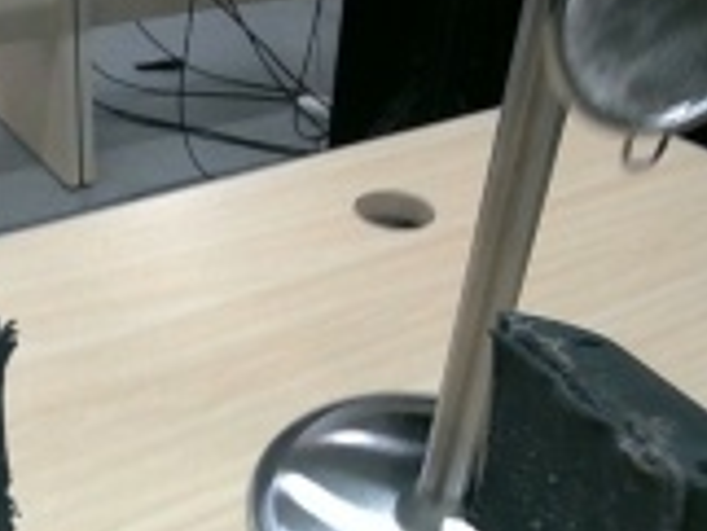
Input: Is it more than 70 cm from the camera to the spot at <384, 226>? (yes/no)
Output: no
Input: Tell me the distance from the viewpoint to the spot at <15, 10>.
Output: 161 cm
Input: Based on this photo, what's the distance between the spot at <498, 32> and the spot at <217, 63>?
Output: 109 cm
